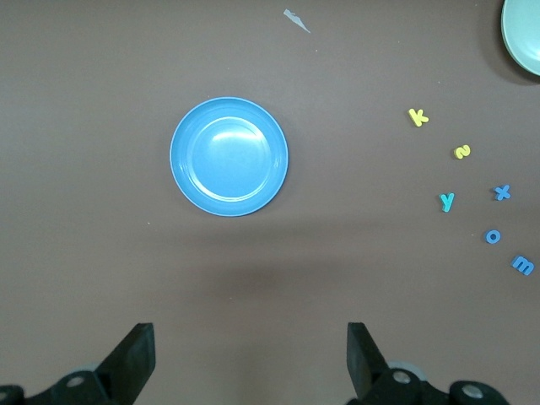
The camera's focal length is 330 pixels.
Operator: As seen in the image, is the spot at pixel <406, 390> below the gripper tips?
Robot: Yes.
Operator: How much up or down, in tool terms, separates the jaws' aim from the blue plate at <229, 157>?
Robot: Up 111 millimetres.
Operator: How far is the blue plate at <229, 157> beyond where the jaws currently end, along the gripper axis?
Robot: Around 411 millimetres.
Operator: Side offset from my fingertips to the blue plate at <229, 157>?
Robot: Left 64 millimetres.
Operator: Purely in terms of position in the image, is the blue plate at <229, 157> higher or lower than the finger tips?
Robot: Higher.
